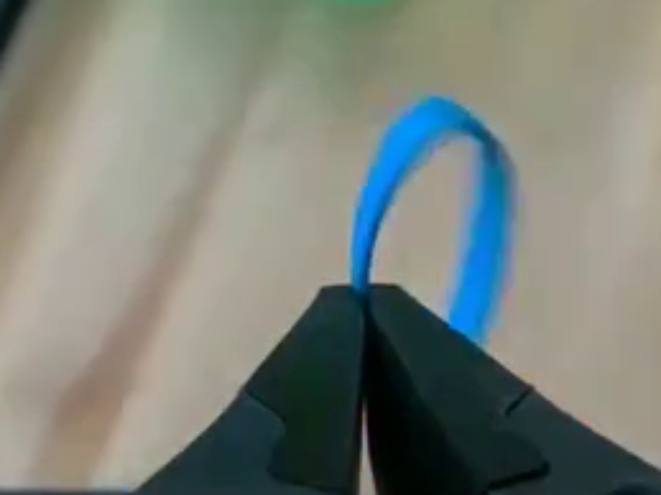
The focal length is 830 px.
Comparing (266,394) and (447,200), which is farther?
(447,200)

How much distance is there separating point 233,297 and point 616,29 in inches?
6.24

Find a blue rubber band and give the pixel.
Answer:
[440,215]

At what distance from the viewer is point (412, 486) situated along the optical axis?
0.081 metres

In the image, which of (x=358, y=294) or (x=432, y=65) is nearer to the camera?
(x=358, y=294)

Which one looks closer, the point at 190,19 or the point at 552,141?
the point at 552,141

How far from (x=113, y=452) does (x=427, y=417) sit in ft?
0.728

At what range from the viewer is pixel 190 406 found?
27.4 cm

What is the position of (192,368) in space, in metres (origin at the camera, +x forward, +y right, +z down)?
(0.276, -0.046, 0.040)

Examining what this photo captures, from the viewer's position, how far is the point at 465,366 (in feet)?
0.269

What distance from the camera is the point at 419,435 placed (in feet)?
0.251

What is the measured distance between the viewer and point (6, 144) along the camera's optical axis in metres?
0.296

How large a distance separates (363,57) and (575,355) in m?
0.122

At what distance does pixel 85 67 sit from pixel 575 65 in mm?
175

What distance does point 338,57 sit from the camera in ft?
0.948

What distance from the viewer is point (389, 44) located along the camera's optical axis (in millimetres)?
288

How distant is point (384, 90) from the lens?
11.23 inches

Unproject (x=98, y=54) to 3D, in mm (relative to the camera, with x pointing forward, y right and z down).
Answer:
(298, -86, -72)
